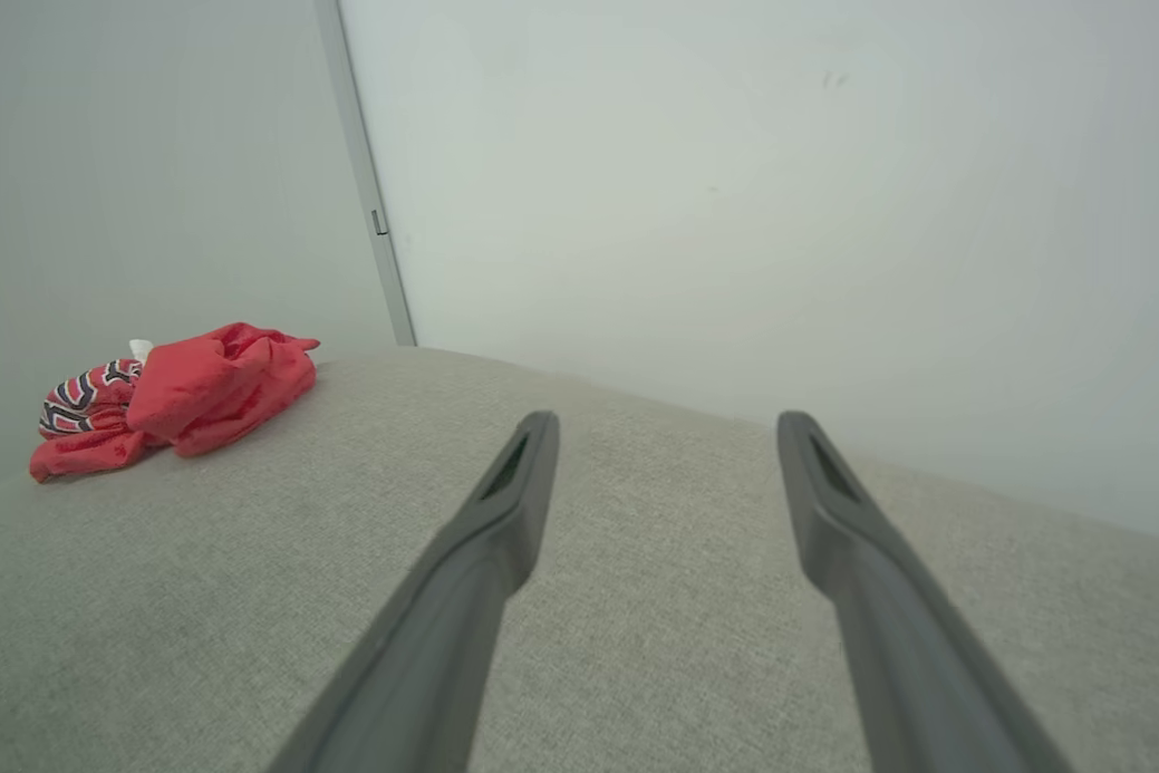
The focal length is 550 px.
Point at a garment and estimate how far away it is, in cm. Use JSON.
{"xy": [223, 377], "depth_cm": 37.0}
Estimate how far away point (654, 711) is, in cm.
20.6
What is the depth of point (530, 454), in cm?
9.7
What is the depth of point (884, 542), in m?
0.076
